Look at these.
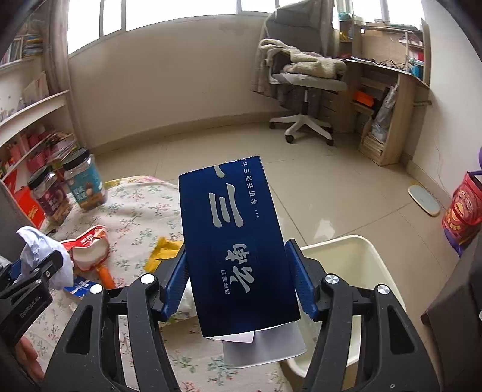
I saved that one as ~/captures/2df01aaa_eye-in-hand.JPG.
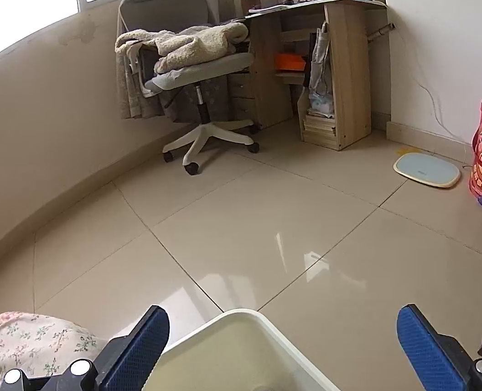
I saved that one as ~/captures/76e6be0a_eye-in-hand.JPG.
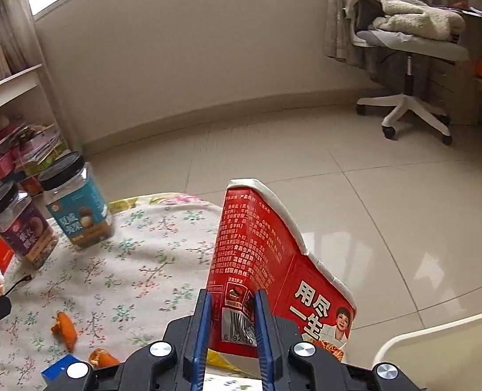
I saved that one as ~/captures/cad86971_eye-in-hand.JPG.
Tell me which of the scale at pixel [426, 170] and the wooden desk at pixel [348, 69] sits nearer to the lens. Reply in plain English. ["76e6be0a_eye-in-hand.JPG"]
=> When the scale at pixel [426, 170] and the wooden desk at pixel [348, 69] are compared by distance to the camera, the closer is the scale.
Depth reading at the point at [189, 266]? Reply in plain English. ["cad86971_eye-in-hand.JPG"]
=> As far as I can tell, the point at [189, 266] is 1.2 feet from the camera.
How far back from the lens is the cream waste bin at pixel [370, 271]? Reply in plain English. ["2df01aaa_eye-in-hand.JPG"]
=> From the lens, the cream waste bin at pixel [370, 271] is about 0.9 feet away.
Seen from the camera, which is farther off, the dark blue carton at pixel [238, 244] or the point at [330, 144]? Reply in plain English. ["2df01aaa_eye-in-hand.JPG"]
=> Between the dark blue carton at pixel [238, 244] and the point at [330, 144], the object deeper in the scene is the point at [330, 144].
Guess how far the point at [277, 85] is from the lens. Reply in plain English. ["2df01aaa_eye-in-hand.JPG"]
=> The distance between the camera and the point at [277, 85] comes out to 4.5 feet.
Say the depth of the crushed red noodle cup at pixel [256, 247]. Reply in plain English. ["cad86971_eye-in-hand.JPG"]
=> Measured from the camera, the crushed red noodle cup at pixel [256, 247] is 0.4 feet away.
